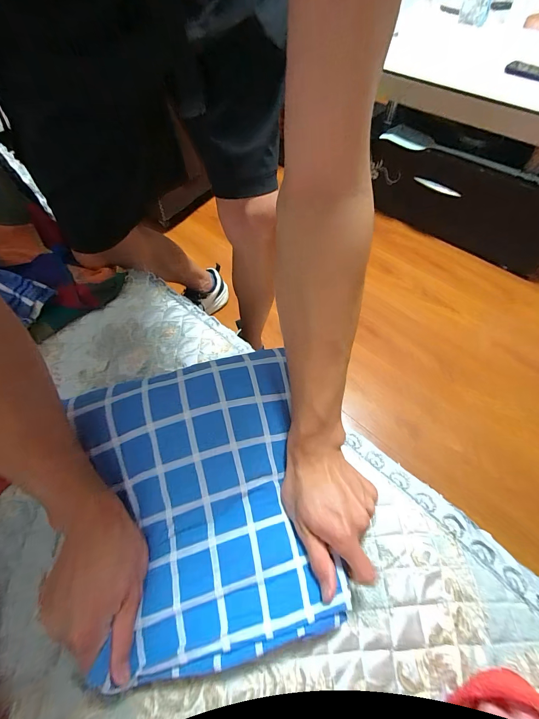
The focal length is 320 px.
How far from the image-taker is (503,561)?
1.097 feet

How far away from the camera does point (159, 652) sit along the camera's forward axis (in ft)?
0.859

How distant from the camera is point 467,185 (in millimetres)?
1064

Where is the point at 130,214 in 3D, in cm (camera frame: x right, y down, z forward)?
(-23.4, -24.3, 53.9)

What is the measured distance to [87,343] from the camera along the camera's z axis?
46.1 cm

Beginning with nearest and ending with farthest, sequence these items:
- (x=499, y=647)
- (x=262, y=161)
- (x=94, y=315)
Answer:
1. (x=499, y=647)
2. (x=262, y=161)
3. (x=94, y=315)

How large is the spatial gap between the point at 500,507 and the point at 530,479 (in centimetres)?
10.1

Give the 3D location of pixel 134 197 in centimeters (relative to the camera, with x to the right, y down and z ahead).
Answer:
(-22.5, -27.0, 53.5)

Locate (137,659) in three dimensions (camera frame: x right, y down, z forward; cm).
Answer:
(-10.7, 24.3, 26.1)

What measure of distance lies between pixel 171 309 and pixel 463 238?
108.6cm

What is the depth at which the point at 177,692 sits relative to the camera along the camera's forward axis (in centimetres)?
27.4

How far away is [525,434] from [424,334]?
361 millimetres

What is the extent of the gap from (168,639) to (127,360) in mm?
311

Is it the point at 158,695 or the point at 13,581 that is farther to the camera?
the point at 13,581

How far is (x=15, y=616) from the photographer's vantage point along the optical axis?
28.9 cm

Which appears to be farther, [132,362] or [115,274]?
[115,274]

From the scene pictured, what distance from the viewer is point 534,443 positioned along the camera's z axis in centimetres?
76.0

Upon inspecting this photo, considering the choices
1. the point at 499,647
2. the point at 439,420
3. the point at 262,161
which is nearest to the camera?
the point at 499,647

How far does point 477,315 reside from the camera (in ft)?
3.297

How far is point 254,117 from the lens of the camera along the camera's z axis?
0.387 metres

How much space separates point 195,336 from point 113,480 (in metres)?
0.228

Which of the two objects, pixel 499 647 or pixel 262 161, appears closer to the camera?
pixel 499 647

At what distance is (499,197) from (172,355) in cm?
114.0
